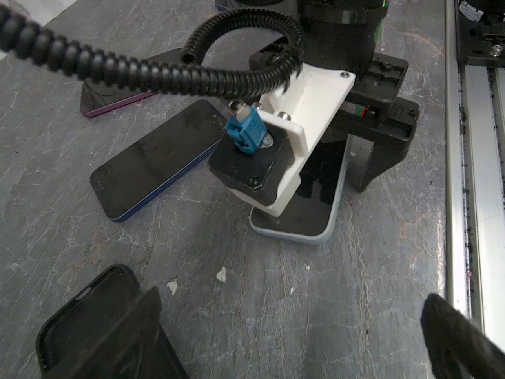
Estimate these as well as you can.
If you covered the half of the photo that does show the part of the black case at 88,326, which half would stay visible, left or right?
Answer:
right
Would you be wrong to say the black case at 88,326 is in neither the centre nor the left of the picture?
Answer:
yes
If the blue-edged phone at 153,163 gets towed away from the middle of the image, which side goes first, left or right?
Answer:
left
